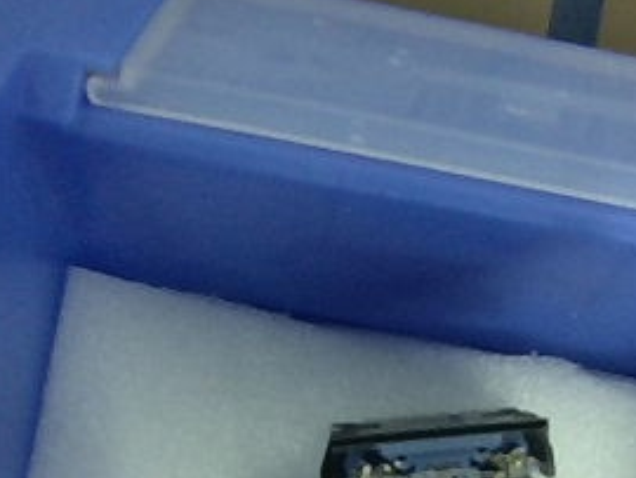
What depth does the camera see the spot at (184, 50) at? 16.1 centimetres
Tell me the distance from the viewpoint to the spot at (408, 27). 17.3 centimetres
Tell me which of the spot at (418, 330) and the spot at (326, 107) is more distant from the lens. the spot at (418, 330)
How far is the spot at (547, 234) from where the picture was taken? 15.7 centimetres
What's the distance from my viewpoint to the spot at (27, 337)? 17.3 centimetres
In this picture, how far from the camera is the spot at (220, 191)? 16.2 centimetres
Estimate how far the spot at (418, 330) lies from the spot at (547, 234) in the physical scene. 4.0 centimetres
